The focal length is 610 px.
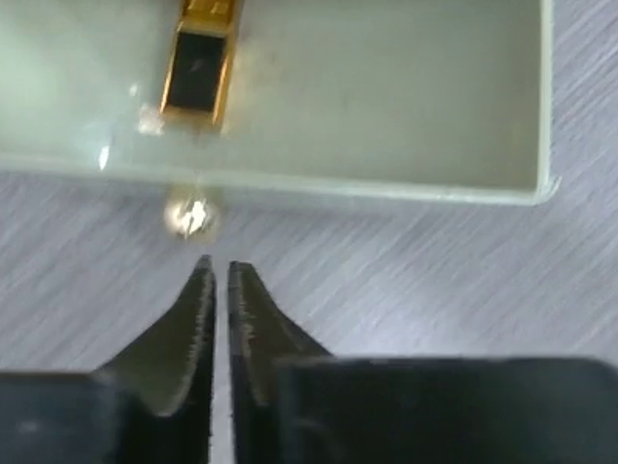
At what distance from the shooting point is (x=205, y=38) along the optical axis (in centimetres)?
23.7

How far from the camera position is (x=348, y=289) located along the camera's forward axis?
0.893 ft

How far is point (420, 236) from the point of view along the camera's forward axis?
0.902ft

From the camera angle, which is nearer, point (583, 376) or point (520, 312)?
point (583, 376)

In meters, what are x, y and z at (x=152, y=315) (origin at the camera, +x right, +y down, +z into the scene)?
(-0.070, 0.037, 0.268)

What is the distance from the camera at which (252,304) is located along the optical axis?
11.4 cm

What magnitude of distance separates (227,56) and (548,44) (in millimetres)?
119

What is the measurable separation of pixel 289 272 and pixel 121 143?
0.316ft

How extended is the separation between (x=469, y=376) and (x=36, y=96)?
0.871 feet

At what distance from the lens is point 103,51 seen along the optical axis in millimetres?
265

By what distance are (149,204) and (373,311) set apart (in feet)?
0.361

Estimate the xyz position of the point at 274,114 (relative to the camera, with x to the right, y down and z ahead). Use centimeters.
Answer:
(-1.6, -5.4, 27.6)

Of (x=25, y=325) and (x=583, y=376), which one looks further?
(x=25, y=325)

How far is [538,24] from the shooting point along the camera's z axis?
0.611 ft

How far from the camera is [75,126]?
0.885ft

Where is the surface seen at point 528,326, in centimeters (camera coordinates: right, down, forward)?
(9.3, 4.0, 27.4)

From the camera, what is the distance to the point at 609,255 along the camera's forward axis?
0.911 feet

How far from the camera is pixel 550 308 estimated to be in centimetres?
27.5

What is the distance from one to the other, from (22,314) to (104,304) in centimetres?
3.8

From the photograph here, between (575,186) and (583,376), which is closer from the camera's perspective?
(583,376)

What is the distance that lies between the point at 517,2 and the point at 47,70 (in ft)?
0.626
